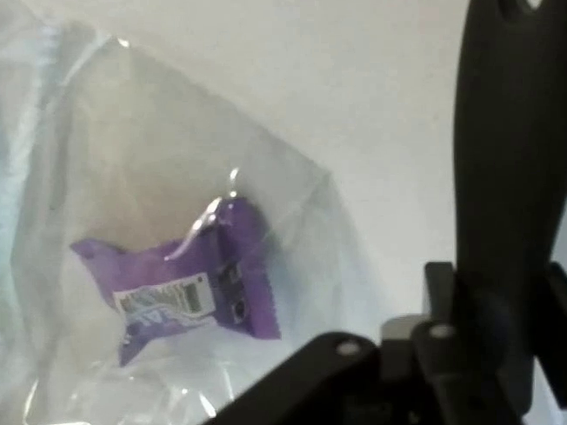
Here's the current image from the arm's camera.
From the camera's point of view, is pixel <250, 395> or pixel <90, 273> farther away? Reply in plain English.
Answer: Between pixel <90, 273> and pixel <250, 395>, the greater distance from the camera belongs to pixel <90, 273>.
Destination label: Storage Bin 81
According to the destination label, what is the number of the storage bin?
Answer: The storage bin number is 81.
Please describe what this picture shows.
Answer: The picture shows a small item in a purple wrapper inside a clear plastic bag on a pale surface, with a black gripper and a long black handle-like object on the right.
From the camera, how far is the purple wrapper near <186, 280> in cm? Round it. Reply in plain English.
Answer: The purple wrapper near <186, 280> is at a depth of 20 cm.
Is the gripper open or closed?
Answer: Closed around a black handle-like object.
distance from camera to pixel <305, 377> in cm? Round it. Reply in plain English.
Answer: From the lens, pixel <305, 377> is about 11 cm away.
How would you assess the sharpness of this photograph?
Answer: The image is somewhat soft and lacks fine detail.
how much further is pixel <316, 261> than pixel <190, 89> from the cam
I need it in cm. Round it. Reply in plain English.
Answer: The depth gap between pixel <190, 89> and the farther pixel <316, 261> is 3 cm.
